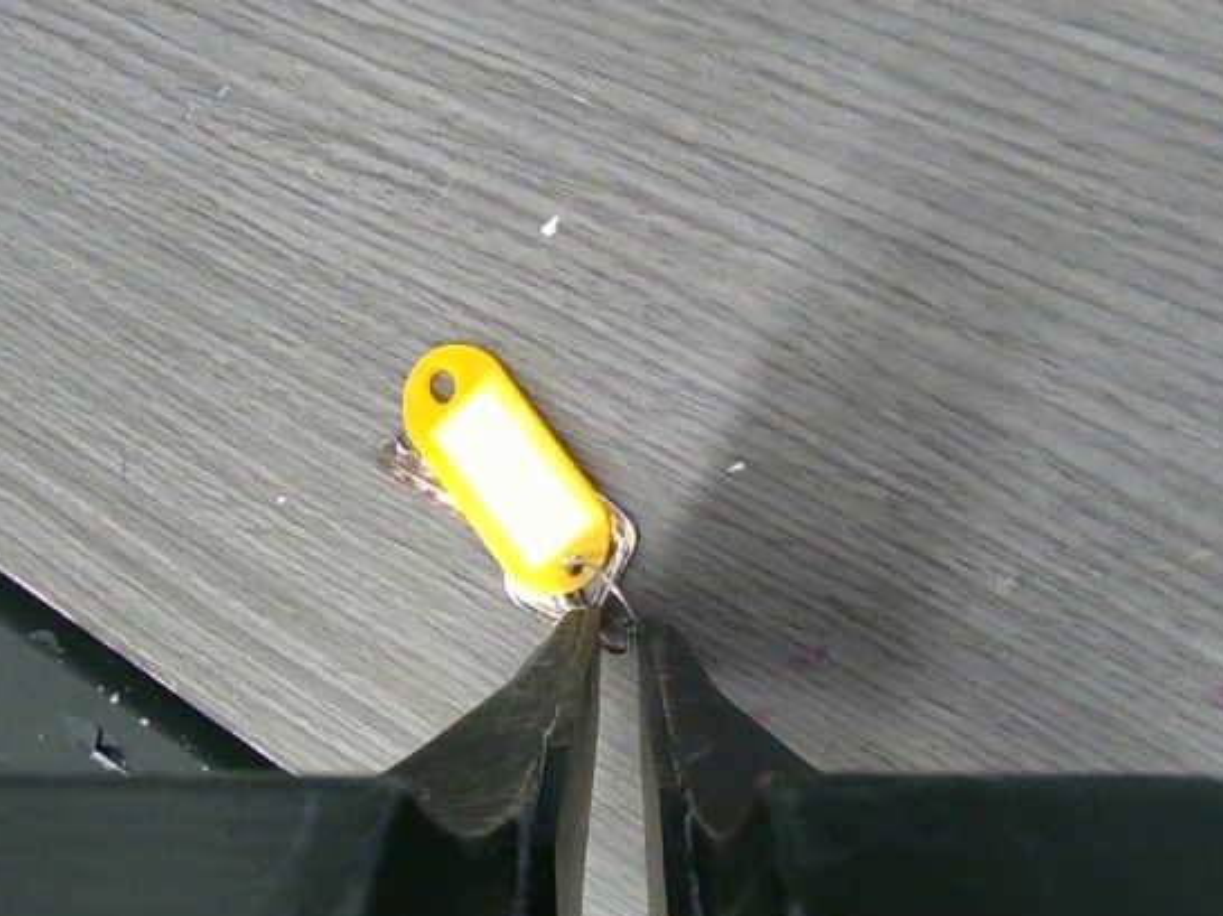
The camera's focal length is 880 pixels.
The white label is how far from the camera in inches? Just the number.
6
